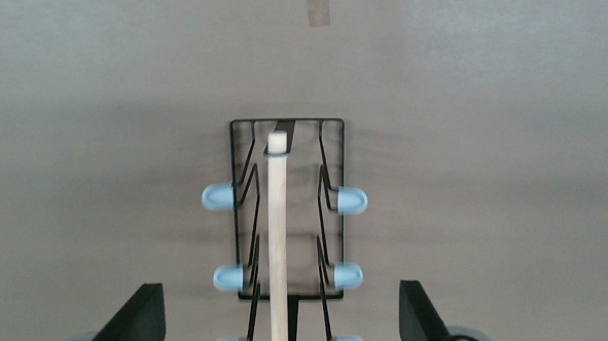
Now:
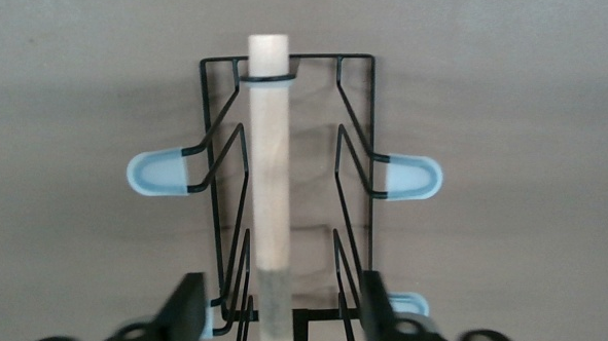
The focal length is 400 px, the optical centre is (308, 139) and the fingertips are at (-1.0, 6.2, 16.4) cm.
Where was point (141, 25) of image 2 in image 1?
[191, 97]
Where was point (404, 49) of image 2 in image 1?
[364, 116]
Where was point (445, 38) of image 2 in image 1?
[391, 109]
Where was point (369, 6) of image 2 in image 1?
[341, 88]
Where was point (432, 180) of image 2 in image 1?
[361, 202]
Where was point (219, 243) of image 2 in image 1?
[238, 244]
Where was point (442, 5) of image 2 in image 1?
[388, 88]
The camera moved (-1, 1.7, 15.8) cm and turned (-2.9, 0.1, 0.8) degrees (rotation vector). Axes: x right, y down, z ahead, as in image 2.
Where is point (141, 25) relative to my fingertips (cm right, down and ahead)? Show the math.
In image 1: (191, 97)
Lens distortion: small
With the camera's turn undone = (191, 97) rotated by (2.9, -0.1, -0.8) degrees = (189, 78)
Disparity in y = 78 − 25 = 53 px
Pixels from centre = 78 − 139 = -61 px
Depth = (focal length × move down − pixels from centre × move ahead) ÷ disparity = (400 × 1.7 − (-61) × 15.8) ÷ 53 = (680 − (-963.8)) ÷ 53 = 1643.8 ÷ 53 = 31.0 cm
Right of the camera = (x − centre x) × depth ÷ focal length = (141 − 308) × 31.0 ÷ 400 = -12.9 cm
Down from the camera = (y − centre y) × depth ÷ focal length = (25 − 139) × 31.0 ÷ 400 = -8.8 cm
Offset = (right, down, depth) − fingertips = (-12.9, -8.8, 31.0) − (-1.0, 6.2, 16.4) = (-11.9, -15.0, 14.6) cm
Would the fingertips close on that exact spot? no
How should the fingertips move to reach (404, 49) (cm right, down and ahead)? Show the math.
In image 1: (364, 116)
Lens distortion: small
With the camera's turn undone = (364, 116) rotated by (2.9, -0.1, -0.8) degrees = (363, 95)
Disparity in y = 95 − 49 = 46 px
Pixels from centre = 95 − 139 = -44 px
Depth = (focal length × move down − pixels from centre × move ahead) ÷ disparity = (400 × 1.7 − (-44) × 15.8) ÷ 46 = (680 − (-695.2)) ÷ 46 = 1375.2 ÷ 46 = 29.9 cm
Right of the camera = (x − centre x) × depth ÷ focal length = (404 − 308) × 29.9 ÷ 400 = 7.2 cm
Down from the camera = (y − centre y) × depth ÷ focal length = (49 − 139) × 29.9 ÷ 400 = -6.7 cm
Offset = (right, down, depth) − fingertips = (7.2, -6.7, 29.9) − (-1.0, 6.2, 16.4) = (8.2, -12.9, 13.5) cm
Would the fingertips close on that exact spot? no
